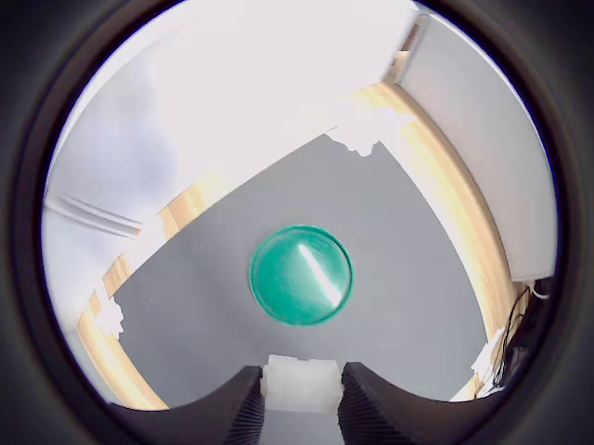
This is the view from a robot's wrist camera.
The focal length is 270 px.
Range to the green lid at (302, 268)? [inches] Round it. 9in or so.
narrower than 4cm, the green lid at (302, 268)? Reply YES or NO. NO.
